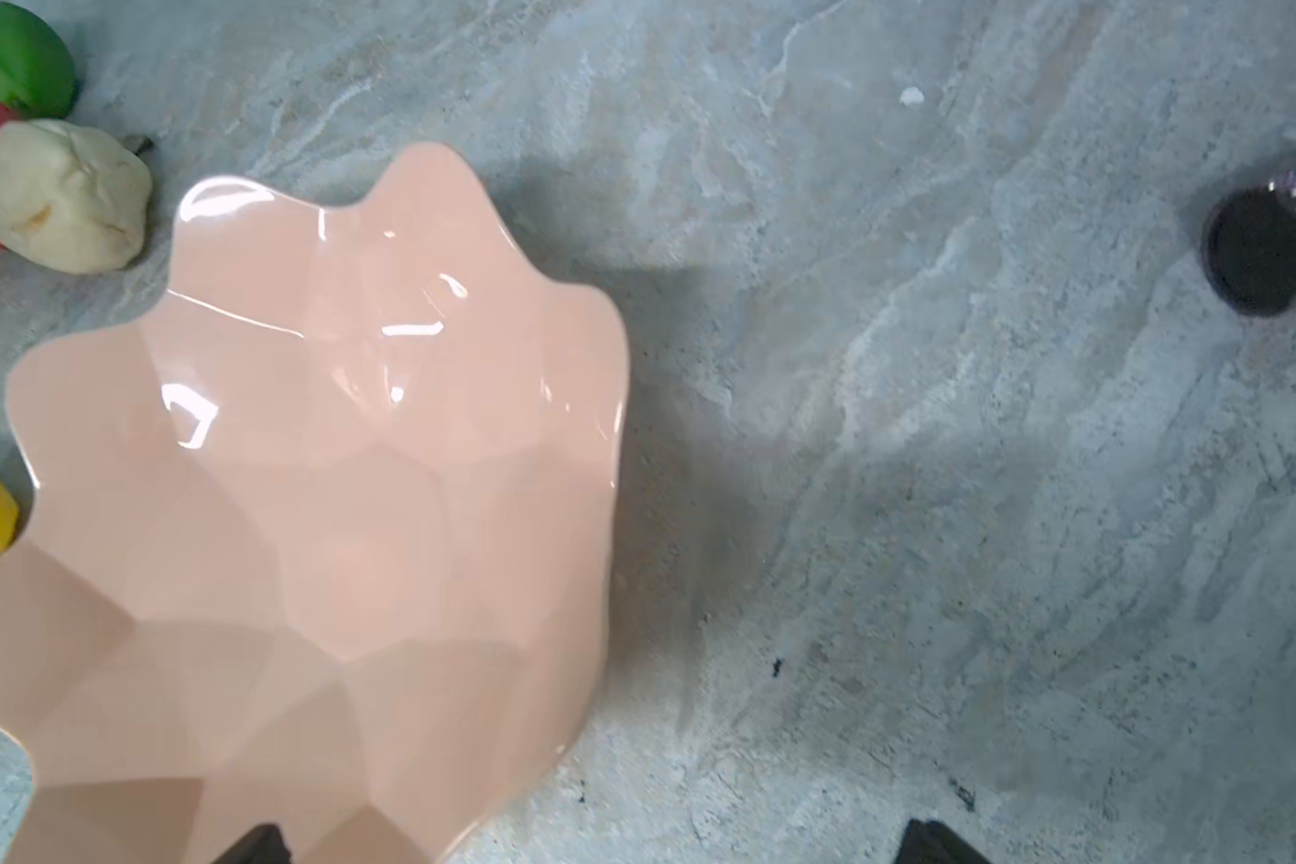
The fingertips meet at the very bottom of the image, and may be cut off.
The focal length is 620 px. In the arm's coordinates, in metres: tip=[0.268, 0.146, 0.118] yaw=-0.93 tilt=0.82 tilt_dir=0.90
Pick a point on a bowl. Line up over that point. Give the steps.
Bowl: at (307, 441)
Spot straight below the gripper: (679, 785)
Offset right in the image ≈ -0.148 m
Offset up in the image ≈ 0.126 m
Image right, in the arm's axes = (cos(yaw), sin(yaw)) = (cos(-0.93), sin(-0.93)) = (0.598, -0.802)
Image up, in the arm's axes = (-sin(yaw), cos(yaw)) = (0.802, 0.598)
Move = offset right · image right + offset up · image up = -0.148 · (0.598, -0.802) + 0.126 · (0.802, 0.598) = (0.013, 0.194) m
Target = tip + move = (0.268, 0.146) + (0.013, 0.194) = (0.281, 0.340) m
Length of the move = √(0.013² + 0.194²) = 0.194 m
Lined up before the move (within 0.02 m)? 0.194 ≥ 0.02, so no
